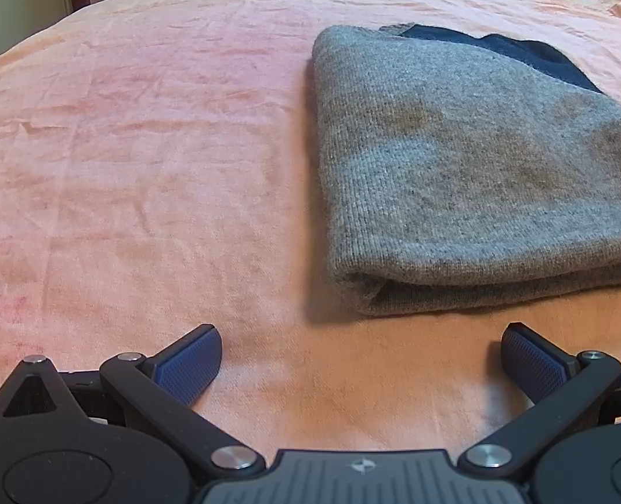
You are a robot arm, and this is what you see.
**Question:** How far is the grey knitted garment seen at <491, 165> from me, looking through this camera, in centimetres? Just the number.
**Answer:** 17.5

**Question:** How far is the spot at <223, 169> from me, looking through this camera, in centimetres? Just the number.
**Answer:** 22.3

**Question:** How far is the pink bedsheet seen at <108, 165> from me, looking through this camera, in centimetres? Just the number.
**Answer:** 23.3

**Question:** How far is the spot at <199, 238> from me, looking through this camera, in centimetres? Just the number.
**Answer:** 18.7

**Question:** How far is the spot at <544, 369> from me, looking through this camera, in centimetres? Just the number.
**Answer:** 9.7

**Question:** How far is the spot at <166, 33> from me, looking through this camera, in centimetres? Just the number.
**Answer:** 42.2

